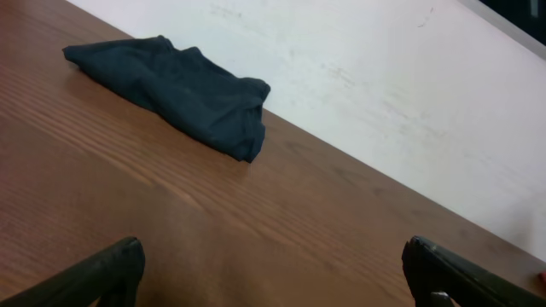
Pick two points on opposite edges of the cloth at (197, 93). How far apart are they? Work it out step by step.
Actual size ≈ 28.3 cm
Edge pixels: (97, 43), (265, 128)
Size in pixels = sqrt((265 - 97)^2 + (128 - 43)^2) = 188 px
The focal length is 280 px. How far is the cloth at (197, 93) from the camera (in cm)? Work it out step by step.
Depth = focal length * actual size / size in pixels = 280 * 28.3 / 188 = 42.1 cm
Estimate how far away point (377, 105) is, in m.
0.576
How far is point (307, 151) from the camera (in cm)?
54.6
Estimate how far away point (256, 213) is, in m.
0.348
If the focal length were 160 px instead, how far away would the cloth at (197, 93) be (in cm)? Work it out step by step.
Depth = focal length * actual size / size in pixels = 160 * 28.3 / 188 = 24.1 cm
